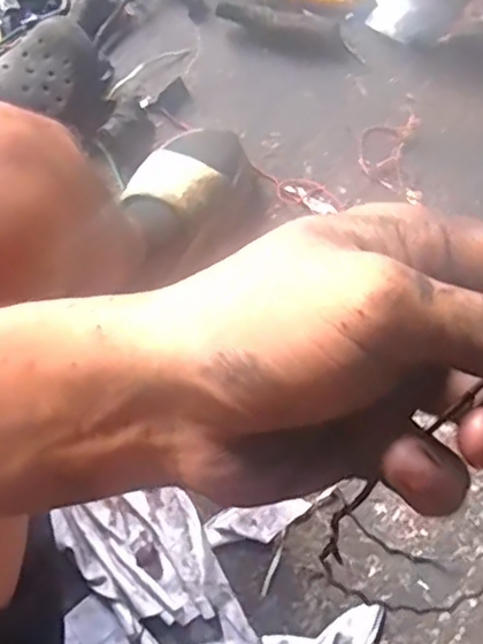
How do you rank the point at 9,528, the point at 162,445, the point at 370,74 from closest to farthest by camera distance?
the point at 162,445 < the point at 9,528 < the point at 370,74

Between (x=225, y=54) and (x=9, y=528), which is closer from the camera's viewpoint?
(x=9, y=528)

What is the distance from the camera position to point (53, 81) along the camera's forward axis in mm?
730

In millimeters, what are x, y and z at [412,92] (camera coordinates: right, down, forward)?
(199, -269, 744)

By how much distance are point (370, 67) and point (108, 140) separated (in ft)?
1.06

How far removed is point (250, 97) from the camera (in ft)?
2.53

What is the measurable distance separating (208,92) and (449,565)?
58.5 cm

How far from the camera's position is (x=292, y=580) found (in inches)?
27.64

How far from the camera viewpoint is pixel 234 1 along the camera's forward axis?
0.77 metres

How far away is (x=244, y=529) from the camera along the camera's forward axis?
707 mm

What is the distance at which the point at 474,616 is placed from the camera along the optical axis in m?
0.69

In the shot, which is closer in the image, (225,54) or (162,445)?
(162,445)

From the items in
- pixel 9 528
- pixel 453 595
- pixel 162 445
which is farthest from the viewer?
pixel 453 595

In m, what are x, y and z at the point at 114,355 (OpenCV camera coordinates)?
(-0.033, 0.008, 0.174)

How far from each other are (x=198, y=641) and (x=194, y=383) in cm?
61.2

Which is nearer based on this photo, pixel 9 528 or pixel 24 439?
pixel 24 439

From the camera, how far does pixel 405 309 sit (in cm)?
15.2

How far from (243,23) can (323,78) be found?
0.12 m

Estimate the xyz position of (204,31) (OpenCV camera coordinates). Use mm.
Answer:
(-46, -360, 782)

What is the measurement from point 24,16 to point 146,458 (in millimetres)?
768

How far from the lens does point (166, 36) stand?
786 mm

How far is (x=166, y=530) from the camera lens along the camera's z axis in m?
0.71

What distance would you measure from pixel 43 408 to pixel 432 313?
10.8 centimetres
